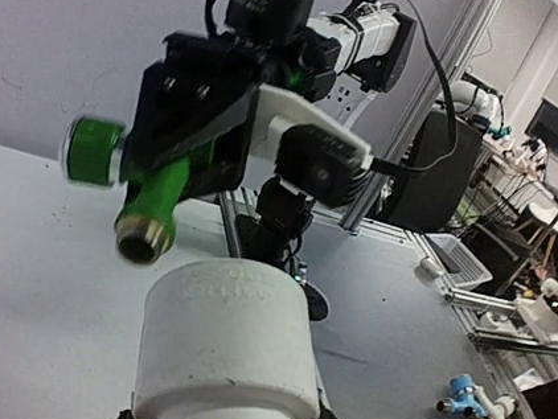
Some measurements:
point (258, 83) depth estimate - 10 inches.
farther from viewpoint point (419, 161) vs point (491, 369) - Point (419, 161).
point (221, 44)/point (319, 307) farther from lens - Point (319, 307).
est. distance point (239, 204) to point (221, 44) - 25 inches.
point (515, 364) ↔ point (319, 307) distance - 20 inches.
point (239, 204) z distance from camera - 35 inches.
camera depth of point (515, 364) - 35 inches.
